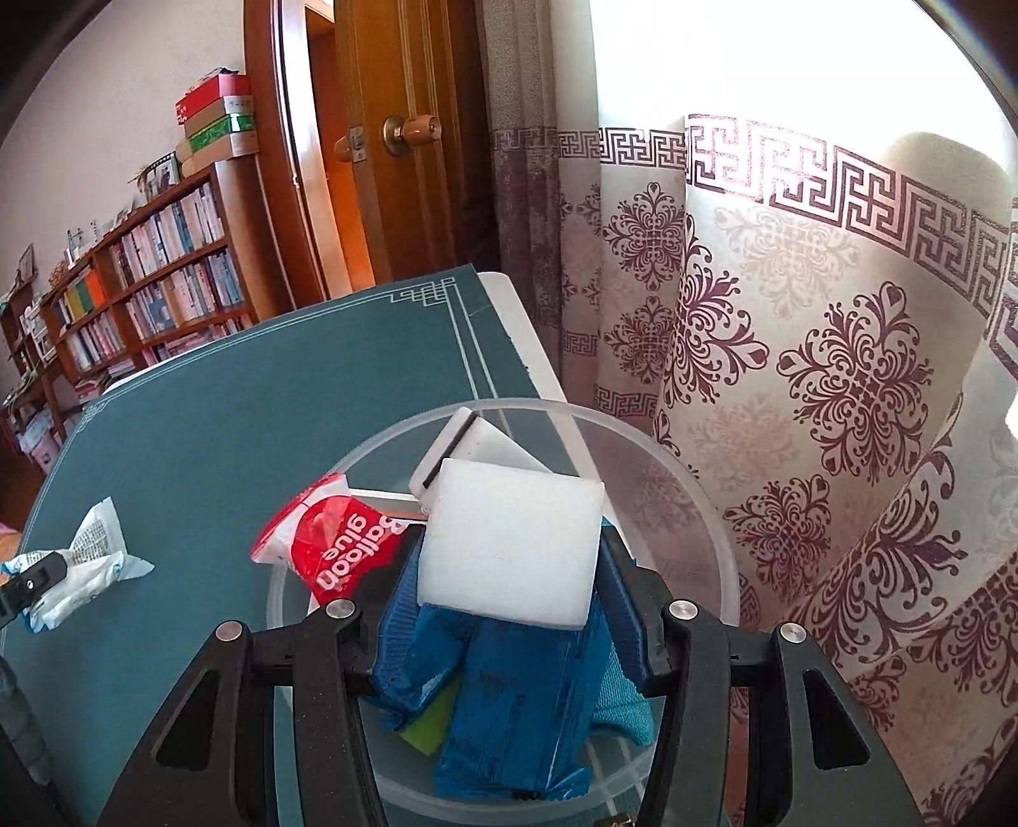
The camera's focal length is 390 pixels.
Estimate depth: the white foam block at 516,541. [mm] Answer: 105 millimeters.
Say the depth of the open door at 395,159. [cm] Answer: 48.1 centimeters.
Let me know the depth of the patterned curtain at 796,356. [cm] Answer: 19.8 centimeters.
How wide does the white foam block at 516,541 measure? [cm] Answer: 4.8 centimeters.
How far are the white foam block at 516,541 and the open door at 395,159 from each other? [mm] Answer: 614 millimeters.
